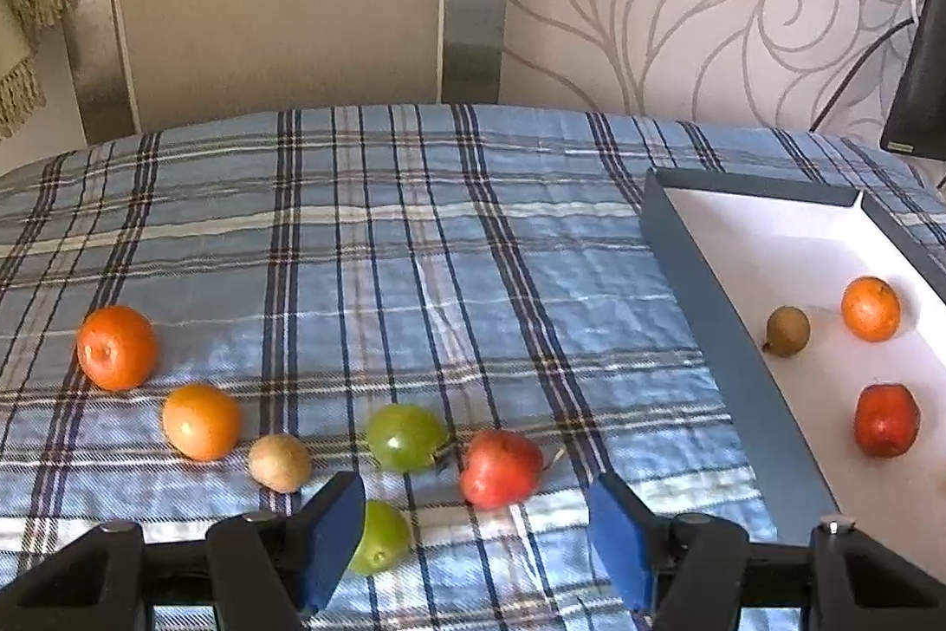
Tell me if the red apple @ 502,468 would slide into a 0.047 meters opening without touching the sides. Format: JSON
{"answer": true}
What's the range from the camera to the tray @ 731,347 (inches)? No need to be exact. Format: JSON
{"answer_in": 11}
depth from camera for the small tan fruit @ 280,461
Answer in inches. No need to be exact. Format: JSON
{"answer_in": 9}
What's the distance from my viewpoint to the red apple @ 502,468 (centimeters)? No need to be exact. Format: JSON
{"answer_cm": 23}
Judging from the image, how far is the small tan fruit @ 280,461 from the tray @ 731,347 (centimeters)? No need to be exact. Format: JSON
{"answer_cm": 20}
